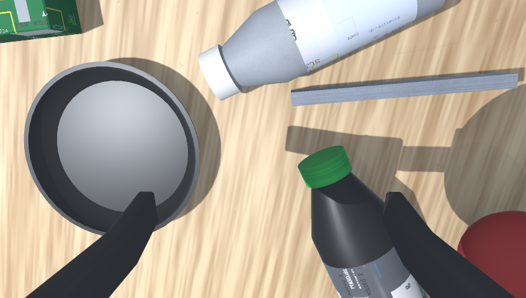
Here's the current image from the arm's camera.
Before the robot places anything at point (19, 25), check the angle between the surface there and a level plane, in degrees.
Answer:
0 deg
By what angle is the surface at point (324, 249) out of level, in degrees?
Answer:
52 deg
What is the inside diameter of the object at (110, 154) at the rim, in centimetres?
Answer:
11.2 centimetres
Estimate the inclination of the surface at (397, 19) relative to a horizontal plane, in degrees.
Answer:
51 deg
